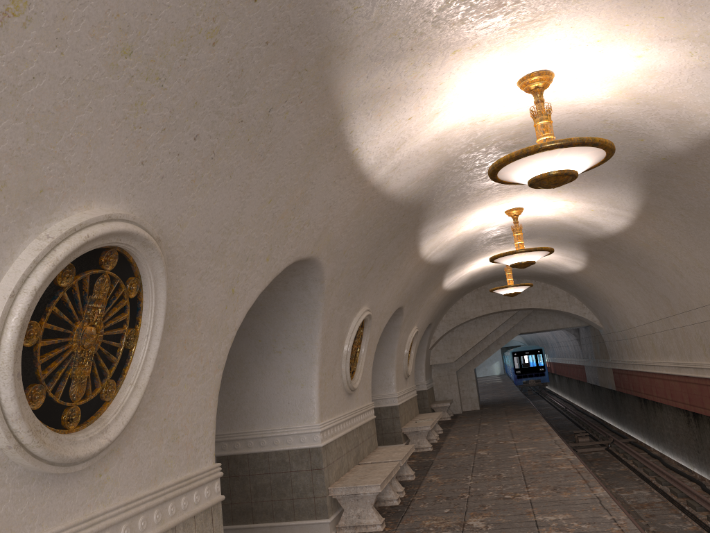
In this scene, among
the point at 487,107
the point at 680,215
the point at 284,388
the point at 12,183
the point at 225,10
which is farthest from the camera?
the point at 680,215

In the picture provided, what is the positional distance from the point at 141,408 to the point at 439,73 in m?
3.12

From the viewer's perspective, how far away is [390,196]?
6.47m

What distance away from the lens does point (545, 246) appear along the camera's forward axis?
1310cm

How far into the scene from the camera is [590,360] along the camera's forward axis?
74.2 ft

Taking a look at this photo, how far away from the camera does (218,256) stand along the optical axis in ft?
13.2

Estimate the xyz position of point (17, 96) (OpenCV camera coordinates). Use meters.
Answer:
(-1.19, -0.60, 2.16)

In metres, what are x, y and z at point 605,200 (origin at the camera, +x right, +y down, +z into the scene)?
(3.59, -0.95, 8.82)

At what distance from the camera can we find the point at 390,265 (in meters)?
8.80

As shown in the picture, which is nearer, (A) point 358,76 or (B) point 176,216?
(B) point 176,216

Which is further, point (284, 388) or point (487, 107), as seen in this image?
point (284, 388)

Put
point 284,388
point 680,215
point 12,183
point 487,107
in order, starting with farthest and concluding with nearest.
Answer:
point 680,215, point 284,388, point 487,107, point 12,183

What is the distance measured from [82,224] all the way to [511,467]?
8650 millimetres

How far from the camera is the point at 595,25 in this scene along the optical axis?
14.4 feet

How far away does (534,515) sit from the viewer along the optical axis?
22.1 feet

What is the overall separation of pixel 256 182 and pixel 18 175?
6.03ft

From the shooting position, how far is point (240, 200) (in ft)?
13.1

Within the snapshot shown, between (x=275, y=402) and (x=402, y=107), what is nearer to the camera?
(x=402, y=107)

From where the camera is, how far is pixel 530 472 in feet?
29.9

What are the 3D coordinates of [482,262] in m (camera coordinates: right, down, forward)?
(3.00, -0.09, 14.51)

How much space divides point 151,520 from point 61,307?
1.31 m

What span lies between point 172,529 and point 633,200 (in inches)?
284

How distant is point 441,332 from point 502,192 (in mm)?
11066
